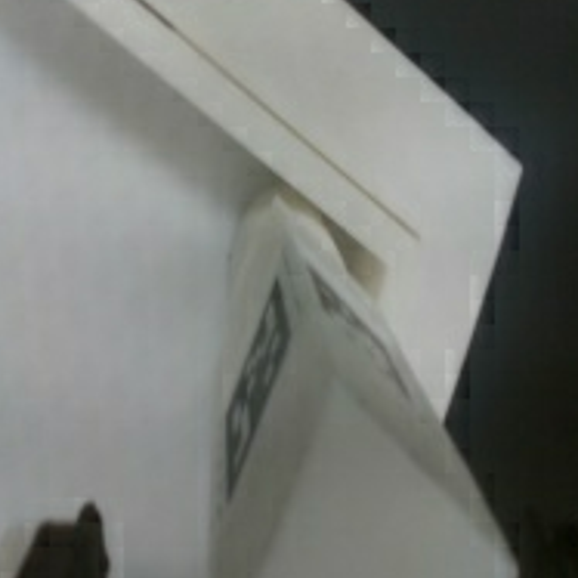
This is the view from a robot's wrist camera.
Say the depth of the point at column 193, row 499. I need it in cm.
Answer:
15.9
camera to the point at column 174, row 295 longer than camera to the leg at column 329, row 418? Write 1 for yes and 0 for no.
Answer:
1
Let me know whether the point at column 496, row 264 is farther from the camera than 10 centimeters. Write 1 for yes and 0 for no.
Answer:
1
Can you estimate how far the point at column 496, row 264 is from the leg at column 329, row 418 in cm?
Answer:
11.5
